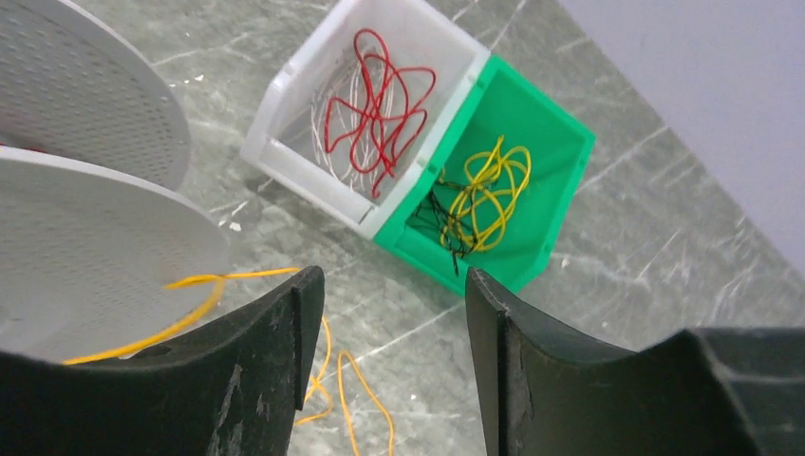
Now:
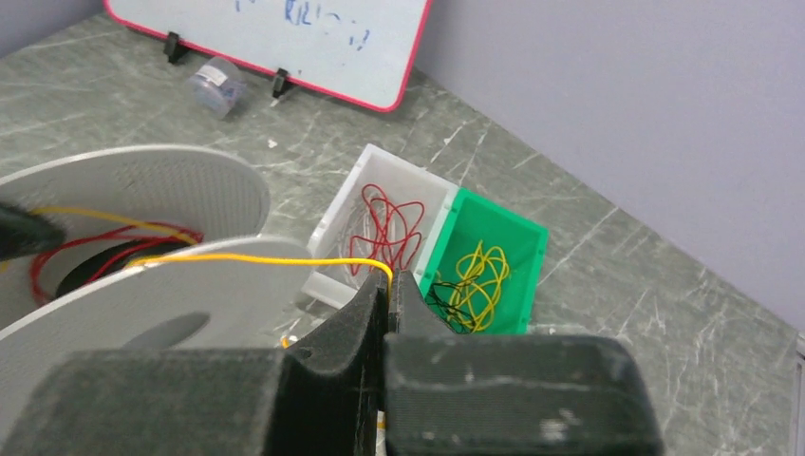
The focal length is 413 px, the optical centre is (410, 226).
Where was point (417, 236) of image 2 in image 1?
[421, 114]
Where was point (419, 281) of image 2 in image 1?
[418, 175]
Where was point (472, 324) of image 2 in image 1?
[473, 241]
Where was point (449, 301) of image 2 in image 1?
[449, 208]
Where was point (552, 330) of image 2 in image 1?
[565, 262]
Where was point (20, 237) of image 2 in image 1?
moved
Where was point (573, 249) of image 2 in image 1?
[607, 168]
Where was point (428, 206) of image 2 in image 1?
[442, 76]
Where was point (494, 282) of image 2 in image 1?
[508, 193]
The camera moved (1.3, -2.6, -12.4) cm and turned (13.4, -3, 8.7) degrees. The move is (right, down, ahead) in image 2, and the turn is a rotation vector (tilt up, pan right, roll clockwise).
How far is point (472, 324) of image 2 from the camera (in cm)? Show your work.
Same point in image 1: (473, 241)
Lens distortion: small
Corrected for the turn = (473, 241) rotated by (-13.4, 3, -8.7) degrees = (507, 329)
Disparity in x = 507 - 472 = 35 px
Pixels from centre = 507 - 410 = 97 px
Depth = (focal length · move right - pixels from centre · move ahead) / disparity = (413 · 1.3 - 97 · (-12.4)) / 35 = (536.9 - (-1202.8)) / 35 = 1739.7 / 35 = 49.7 cm
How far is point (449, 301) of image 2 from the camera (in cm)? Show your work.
Same point in image 1: (449, 208)
Lens distortion: small
Corrected for the turn = (449, 208) rotated by (-13.4, 3, -8.7) degrees = (476, 298)
Disparity in x = 476 - 449 = 27 px
Pixels from centre = 476 - 410 = 66 px
Depth = (focal length · move right - pixels from centre · move ahead) / disparity = (413 · 1.3 - 66 · (-12.4)) / 27 = (536.9 - (-818.4)) / 27 = 1355.3 / 27 = 50.2 cm
